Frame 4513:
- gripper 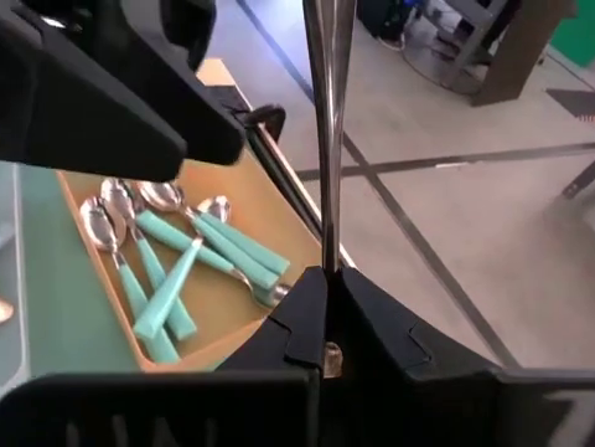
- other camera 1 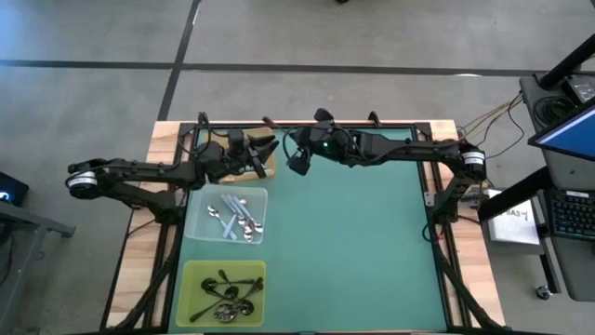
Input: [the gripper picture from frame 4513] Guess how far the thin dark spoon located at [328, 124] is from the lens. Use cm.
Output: The distance between the lens and the thin dark spoon located at [328, 124] is 9.8 cm.
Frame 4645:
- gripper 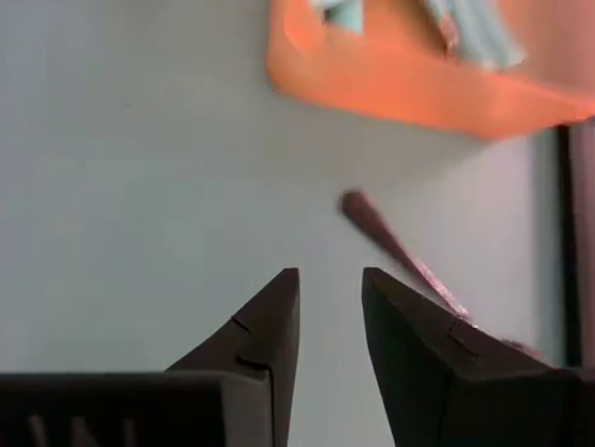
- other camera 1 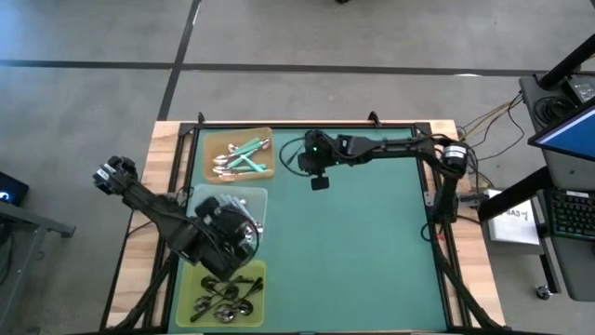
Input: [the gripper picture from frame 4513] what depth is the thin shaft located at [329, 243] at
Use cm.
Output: The range from the camera to the thin shaft located at [329, 243] is 10.4 cm.
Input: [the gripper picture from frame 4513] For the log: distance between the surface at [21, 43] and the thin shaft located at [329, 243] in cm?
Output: The real-world distance between the surface at [21, 43] and the thin shaft located at [329, 243] is approximately 8.3 cm.
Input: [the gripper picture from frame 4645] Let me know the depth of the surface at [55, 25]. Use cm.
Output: The surface at [55, 25] has a depth from the camera of 18.6 cm.
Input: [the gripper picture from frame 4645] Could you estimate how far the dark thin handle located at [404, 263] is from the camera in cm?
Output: The photo places the dark thin handle located at [404, 263] at a depth of 22.9 cm.
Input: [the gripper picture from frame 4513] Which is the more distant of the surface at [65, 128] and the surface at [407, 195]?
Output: From the camera's viewpoint, the farther of the surface at [65, 128] and the surface at [407, 195] is the surface at [407, 195].
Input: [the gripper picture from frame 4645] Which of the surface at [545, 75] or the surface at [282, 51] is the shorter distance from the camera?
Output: Comparing how far the surface at [545, 75] and the surface at [282, 51] are from the camera, the nearer is the surface at [282, 51].
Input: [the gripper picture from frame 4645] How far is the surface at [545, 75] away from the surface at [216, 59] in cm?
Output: Between the surface at [545, 75] and the surface at [216, 59], the distance is 19.6 cm.
